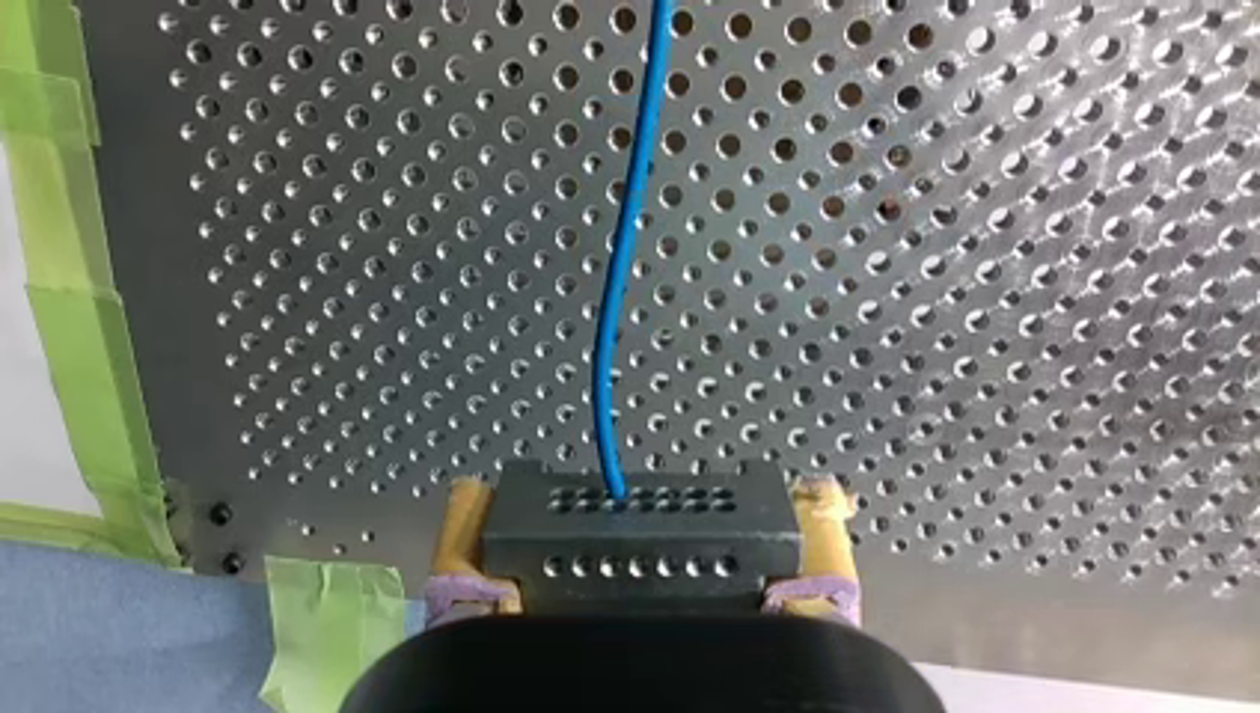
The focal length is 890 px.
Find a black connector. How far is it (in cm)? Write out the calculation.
Pixel: (640, 536)
Opposite edges: (482, 536), (797, 536)
Apparent span = 797 - 482 = 315 px
Actual span ≈ 4.2 cm
Distance = focal length · actual span / apparent span = 890 · 4.2 / 315 = 11.9 cm
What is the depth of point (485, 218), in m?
0.351
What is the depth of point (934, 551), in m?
0.394
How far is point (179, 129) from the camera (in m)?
0.349
